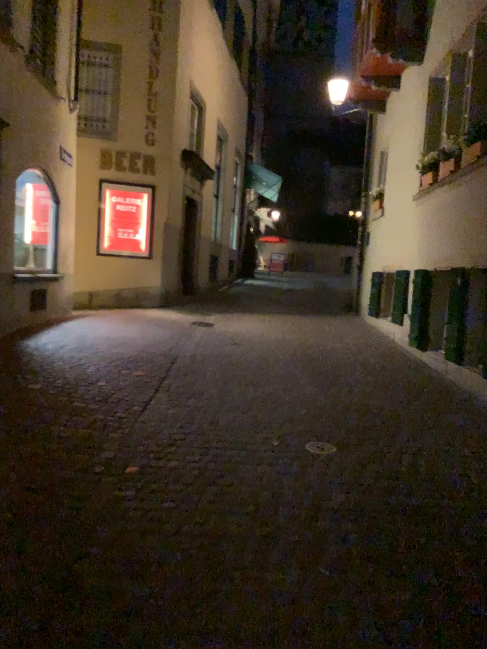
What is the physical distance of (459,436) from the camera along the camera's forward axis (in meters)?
4.06

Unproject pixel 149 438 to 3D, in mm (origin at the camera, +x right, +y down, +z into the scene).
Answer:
(-634, 827, 3707)

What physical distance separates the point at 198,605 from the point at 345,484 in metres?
1.34

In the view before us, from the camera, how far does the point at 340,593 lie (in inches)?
82.8

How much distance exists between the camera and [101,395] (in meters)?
4.54

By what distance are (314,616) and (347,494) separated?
3.59 feet

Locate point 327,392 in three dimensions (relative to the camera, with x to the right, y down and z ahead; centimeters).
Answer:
(77, 69, 495)

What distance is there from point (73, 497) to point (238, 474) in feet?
3.04

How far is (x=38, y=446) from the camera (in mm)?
3324

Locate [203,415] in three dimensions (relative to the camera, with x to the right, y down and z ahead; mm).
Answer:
(-307, 762, 4207)

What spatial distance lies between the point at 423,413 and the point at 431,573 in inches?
95.8

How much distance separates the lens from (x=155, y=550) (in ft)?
7.72

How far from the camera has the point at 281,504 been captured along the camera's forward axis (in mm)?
2836

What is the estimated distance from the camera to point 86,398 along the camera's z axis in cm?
449

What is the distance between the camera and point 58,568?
86.6 inches

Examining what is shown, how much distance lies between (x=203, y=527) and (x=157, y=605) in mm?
588

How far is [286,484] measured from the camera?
3.08m
